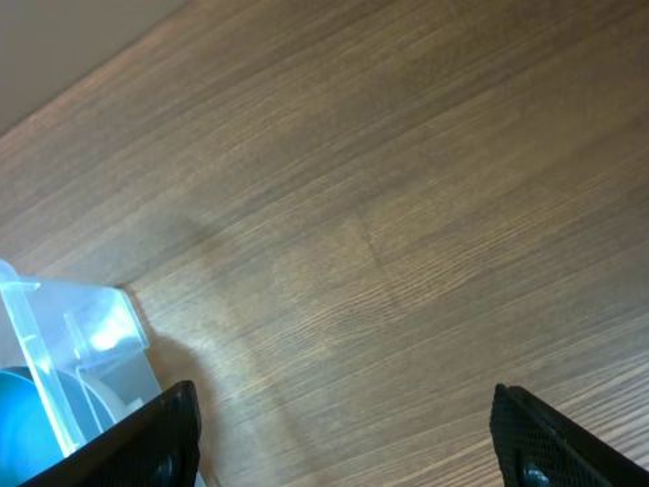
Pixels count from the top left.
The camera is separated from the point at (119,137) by 18.7 in.
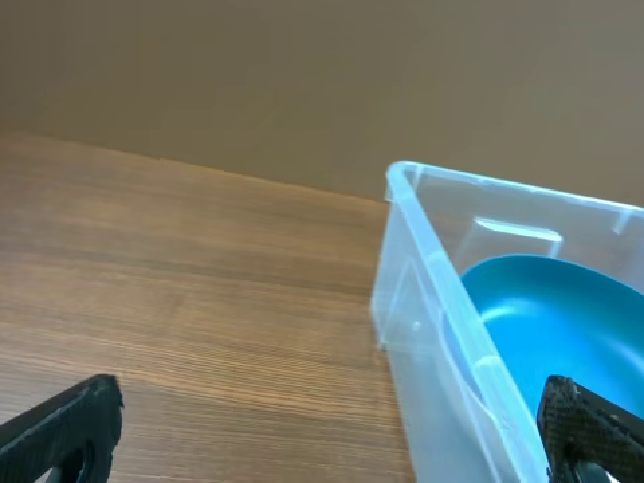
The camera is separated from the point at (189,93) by 22.1 in.
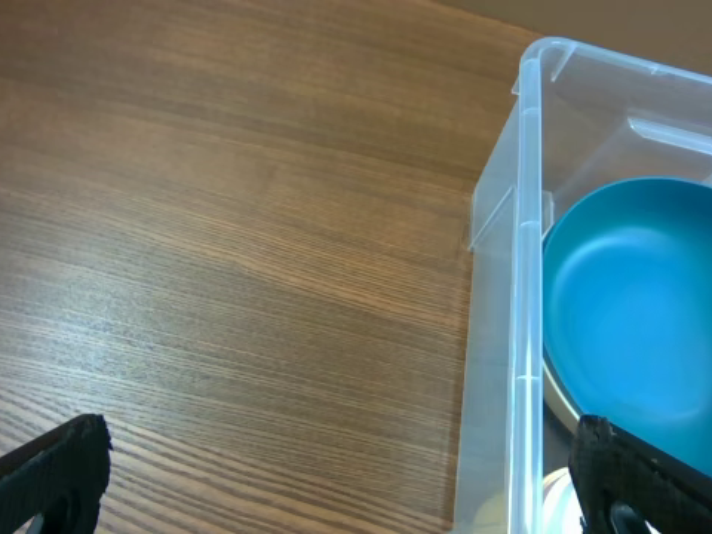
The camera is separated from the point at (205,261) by 13.8 in.
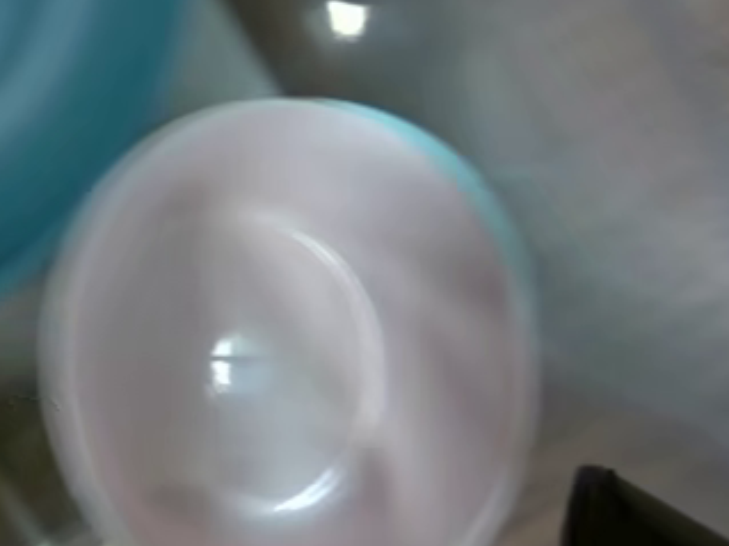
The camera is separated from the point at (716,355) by 11.5 in.
